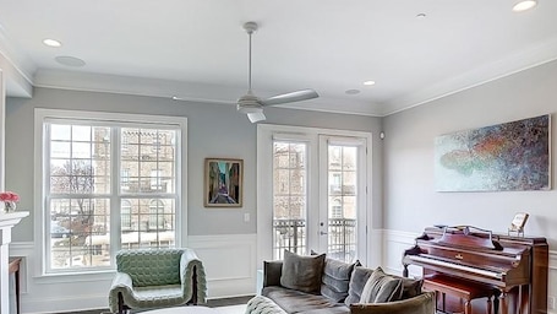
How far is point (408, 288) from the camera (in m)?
2.863
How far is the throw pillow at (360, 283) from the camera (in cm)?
345.1
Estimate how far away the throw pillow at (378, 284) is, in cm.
292.6
